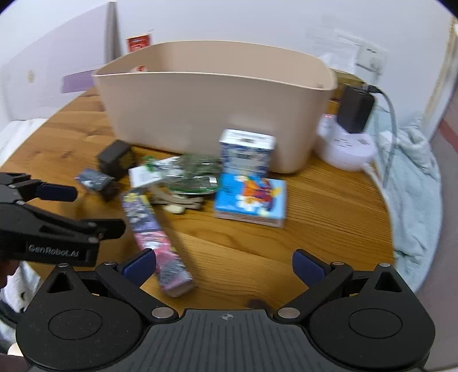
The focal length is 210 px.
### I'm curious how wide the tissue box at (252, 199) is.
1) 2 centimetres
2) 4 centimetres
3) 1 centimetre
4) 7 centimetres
4

